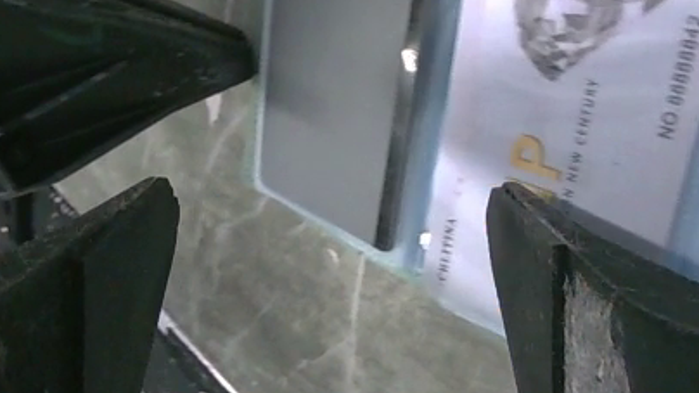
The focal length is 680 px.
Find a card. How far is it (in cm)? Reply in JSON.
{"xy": [580, 80], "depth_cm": 15.0}
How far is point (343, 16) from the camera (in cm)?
18.3
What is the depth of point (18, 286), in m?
0.086
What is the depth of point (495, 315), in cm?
17.6
